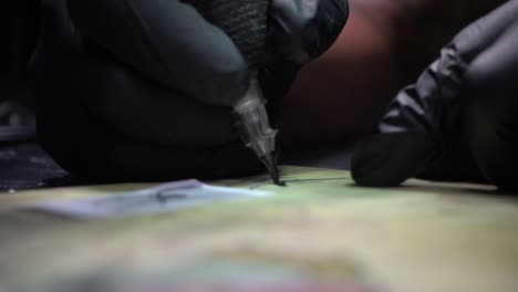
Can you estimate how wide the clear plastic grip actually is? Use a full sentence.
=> The breadth of the clear plastic grip is about 9mm.
